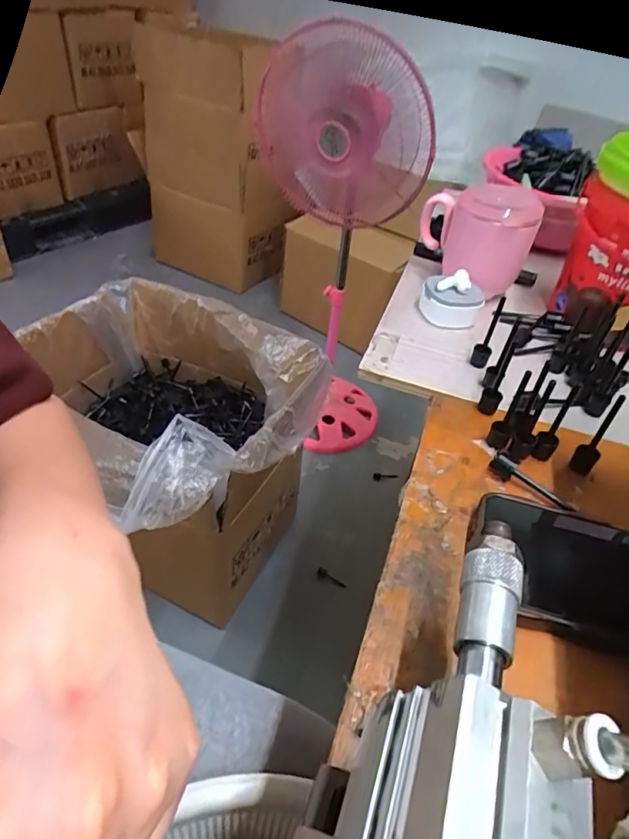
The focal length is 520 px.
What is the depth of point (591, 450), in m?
0.337
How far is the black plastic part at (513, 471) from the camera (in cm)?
33.9
